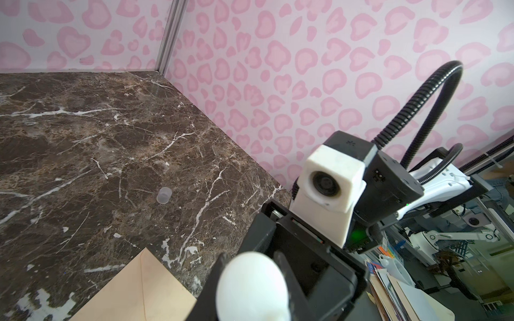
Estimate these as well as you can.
The distance from the fingertips to the envelope is 28.7 cm.
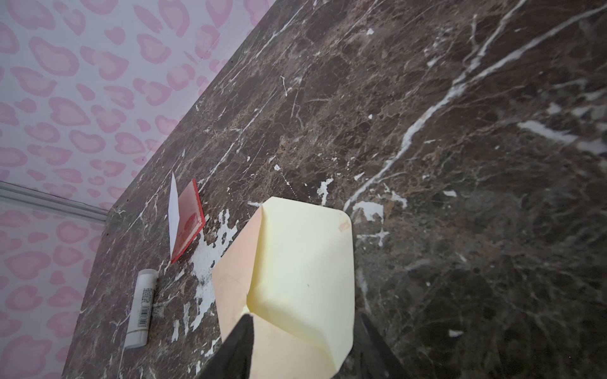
The distance from the fingertips to the white glue stick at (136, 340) is 32.4 cm.
